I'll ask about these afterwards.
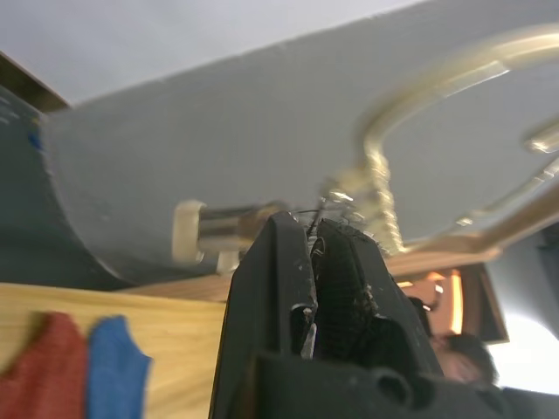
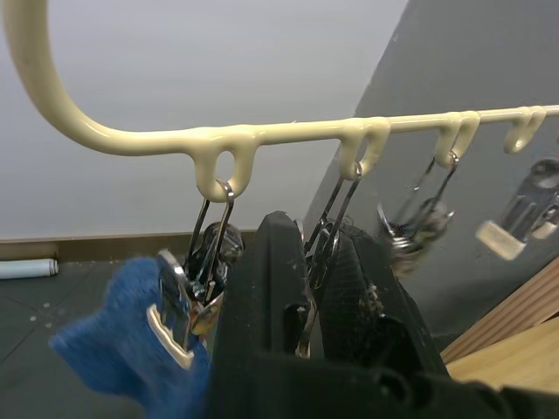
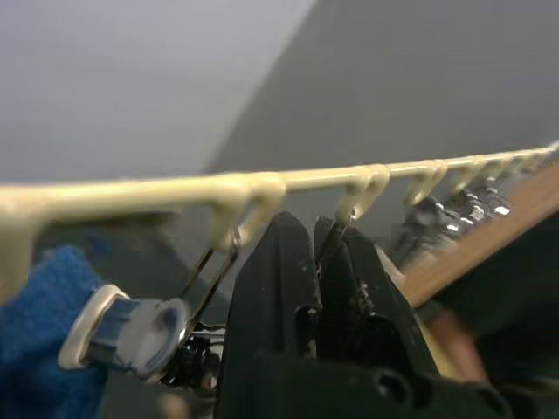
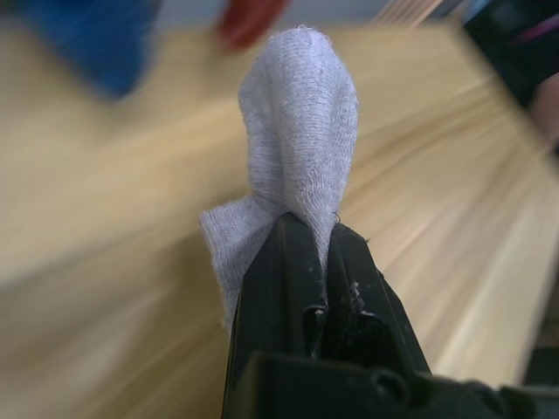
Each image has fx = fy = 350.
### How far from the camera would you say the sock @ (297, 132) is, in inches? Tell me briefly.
The camera is 3.3 inches from the sock @ (297, 132).

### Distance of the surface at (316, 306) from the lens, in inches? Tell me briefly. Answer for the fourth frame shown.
2.4 inches.

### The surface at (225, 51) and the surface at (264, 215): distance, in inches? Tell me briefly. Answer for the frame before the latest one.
35.8 inches

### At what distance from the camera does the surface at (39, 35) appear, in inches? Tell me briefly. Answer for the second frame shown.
Depth: 3.1 inches.

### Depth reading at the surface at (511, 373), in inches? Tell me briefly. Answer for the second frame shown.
Around 12.3 inches.

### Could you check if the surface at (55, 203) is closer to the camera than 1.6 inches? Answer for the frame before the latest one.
No

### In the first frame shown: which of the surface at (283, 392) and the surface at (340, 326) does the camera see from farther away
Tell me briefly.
The surface at (340, 326), by depth.

